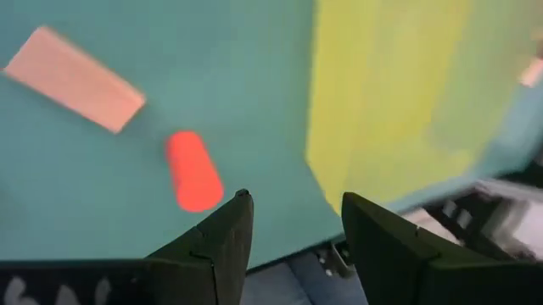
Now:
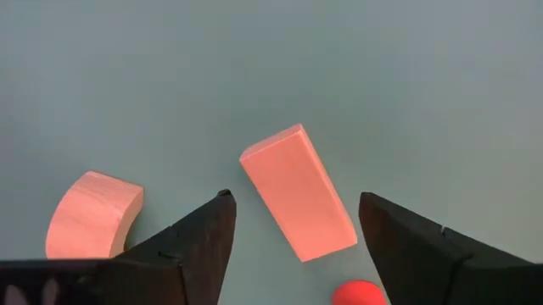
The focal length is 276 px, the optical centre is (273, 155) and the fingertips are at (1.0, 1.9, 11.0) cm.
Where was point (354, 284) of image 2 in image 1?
[176, 136]
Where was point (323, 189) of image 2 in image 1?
[88, 69]
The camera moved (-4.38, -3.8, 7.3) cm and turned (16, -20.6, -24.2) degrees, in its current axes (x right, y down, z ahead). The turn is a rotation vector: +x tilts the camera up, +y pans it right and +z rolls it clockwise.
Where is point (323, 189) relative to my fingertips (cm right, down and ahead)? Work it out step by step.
Same point in image 1: (88, 69)
Lens distortion: small
Without the rotation = (88, 69) rotated by (-16, 20.6, 24.2) degrees = (239, 117)
Shift in x = 239 - 323 = -84 px
Pixels from centre = 239 - 273 = -34 px
Depth = (focal length × move right - pixels from centre × move ahead) / shift = (276 × (-4.38) - (-34) × 7.3) / (-84) = (-1208.88 - (-248.2)) / (-84) = -960.68 / (-84) = 11.4 cm
Right of the camera = (x - centre x) × depth / focal length = (323 - 273) × 11.4 / 276 = 2.1 cm
Down from the camera = (y - centre y) × depth / focal length = (189 - 155) × 11.4 / 276 = 1.4 cm
From the fingertips = (right, down, depth) - fingertips = (2.1, 1.4, 11.4) - (1.0, 1.9, 11.0) = (1.1, -0.5, 0.4) cm
If I closed now, would that point be between the fingertips? maybe
